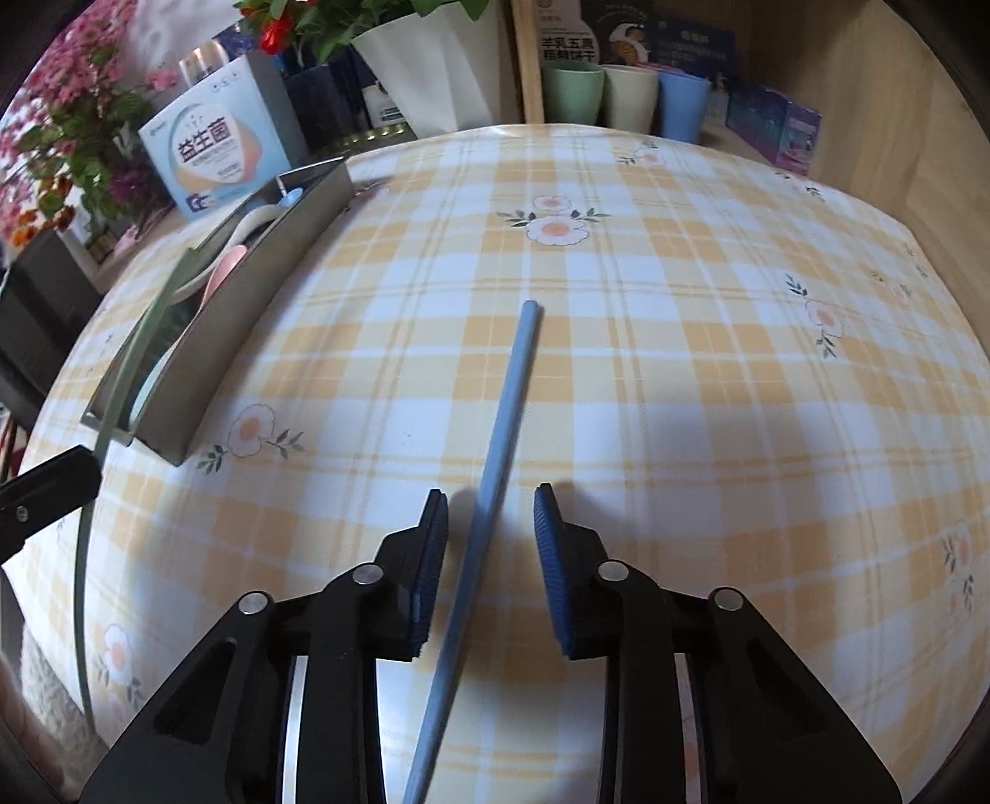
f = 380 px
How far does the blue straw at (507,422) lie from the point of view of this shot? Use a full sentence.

The depth of the blue straw at (507,422) is 5.8 inches.

